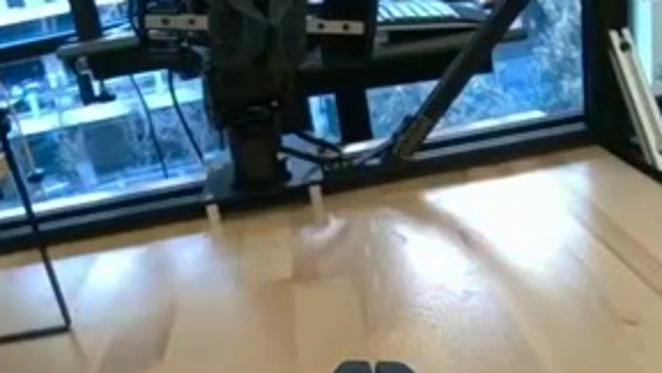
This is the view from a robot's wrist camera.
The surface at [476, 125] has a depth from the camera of 0.897 m.
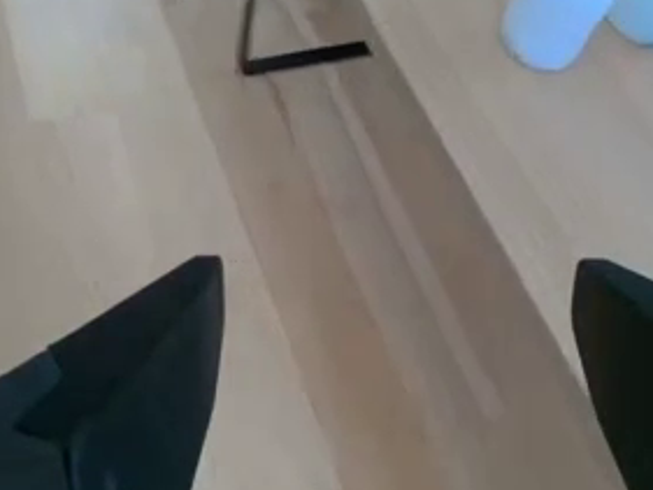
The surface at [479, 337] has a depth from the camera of 0.405 m.
